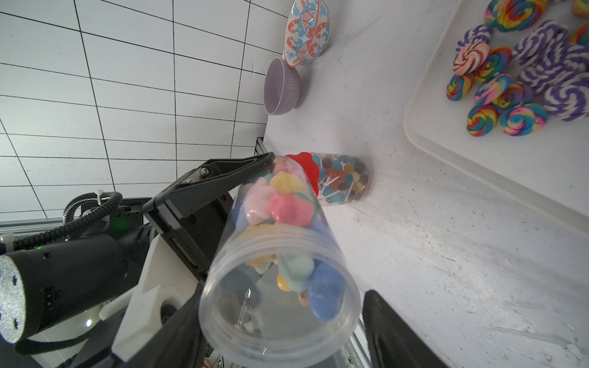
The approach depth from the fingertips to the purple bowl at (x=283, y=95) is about 39.8 cm.
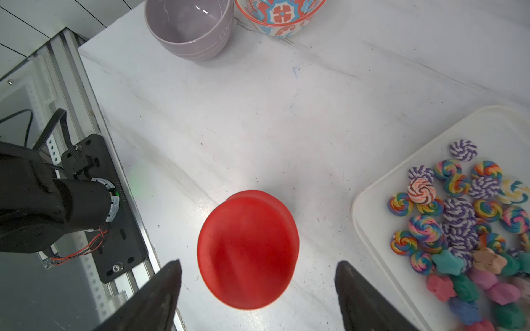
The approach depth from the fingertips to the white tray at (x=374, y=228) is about 10.6 cm.
